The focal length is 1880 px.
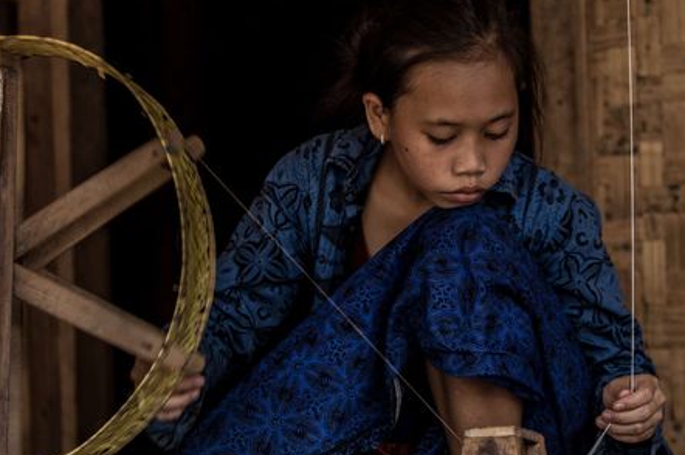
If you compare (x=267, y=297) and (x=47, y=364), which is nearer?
(x=267, y=297)

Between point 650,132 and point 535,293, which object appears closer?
point 535,293

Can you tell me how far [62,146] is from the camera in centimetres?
407

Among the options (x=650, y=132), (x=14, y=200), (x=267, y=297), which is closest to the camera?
(x=14, y=200)

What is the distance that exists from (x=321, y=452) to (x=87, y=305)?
43cm

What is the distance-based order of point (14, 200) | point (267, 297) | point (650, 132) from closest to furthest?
1. point (14, 200)
2. point (267, 297)
3. point (650, 132)

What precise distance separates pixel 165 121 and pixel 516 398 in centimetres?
57

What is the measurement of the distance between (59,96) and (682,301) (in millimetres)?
1396

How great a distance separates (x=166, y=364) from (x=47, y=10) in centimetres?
195

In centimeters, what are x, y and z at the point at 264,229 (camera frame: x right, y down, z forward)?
(-11, 0, 269)

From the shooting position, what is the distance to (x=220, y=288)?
2.69 m

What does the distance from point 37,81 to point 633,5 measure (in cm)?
128

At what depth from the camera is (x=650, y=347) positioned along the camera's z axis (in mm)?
3745

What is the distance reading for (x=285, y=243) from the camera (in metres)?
2.73

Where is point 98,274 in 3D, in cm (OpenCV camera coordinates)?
(-54, 10, 417)

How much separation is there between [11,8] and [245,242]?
1.57 m

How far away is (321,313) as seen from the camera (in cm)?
255

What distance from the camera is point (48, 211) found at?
7.54 feet

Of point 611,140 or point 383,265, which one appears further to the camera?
point 611,140

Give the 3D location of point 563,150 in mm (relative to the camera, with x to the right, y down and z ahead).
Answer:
(441, -153, 3745)

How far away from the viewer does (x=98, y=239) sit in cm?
417

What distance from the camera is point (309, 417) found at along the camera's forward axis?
8.19 feet

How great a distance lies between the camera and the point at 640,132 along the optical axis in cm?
380
